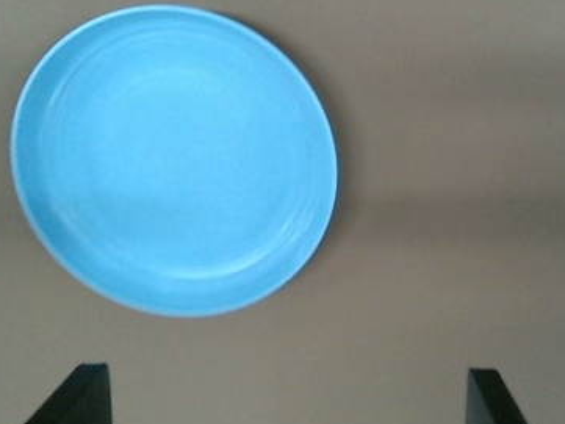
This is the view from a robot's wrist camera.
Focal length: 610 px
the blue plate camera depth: 0.383 m
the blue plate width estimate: 0.200 m
